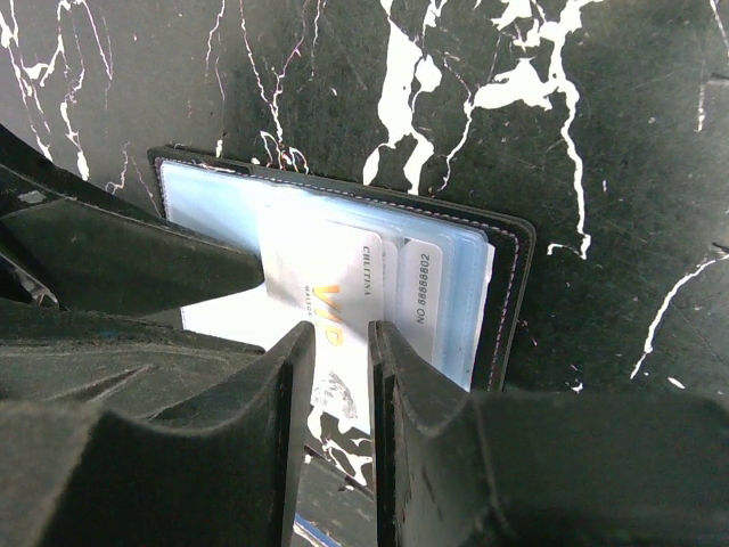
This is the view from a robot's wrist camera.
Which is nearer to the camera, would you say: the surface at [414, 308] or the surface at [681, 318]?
The surface at [681, 318].
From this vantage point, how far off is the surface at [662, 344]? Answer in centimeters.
11.9 centimeters.
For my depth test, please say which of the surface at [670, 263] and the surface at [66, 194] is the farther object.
The surface at [66, 194].
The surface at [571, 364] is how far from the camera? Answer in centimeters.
13.5 centimeters.
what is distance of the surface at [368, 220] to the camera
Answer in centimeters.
13.9 centimeters.
